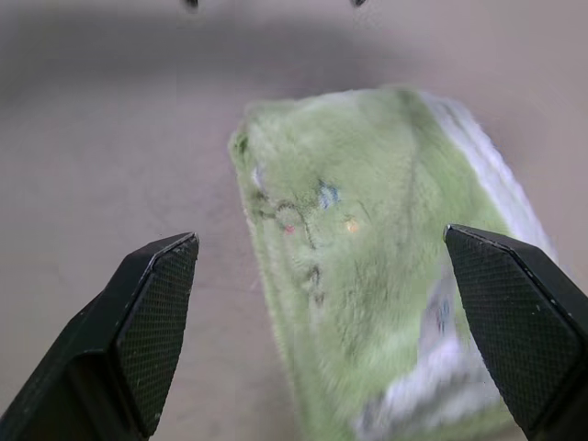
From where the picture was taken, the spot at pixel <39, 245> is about 0.163 m away.
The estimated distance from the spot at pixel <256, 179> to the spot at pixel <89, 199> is 0.083 m.
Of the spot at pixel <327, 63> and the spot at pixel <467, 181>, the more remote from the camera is the spot at pixel <327, 63>.
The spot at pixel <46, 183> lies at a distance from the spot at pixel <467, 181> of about 0.207 m.
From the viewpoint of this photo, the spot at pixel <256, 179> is 0.176 m away.
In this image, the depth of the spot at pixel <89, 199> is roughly 0.177 m.
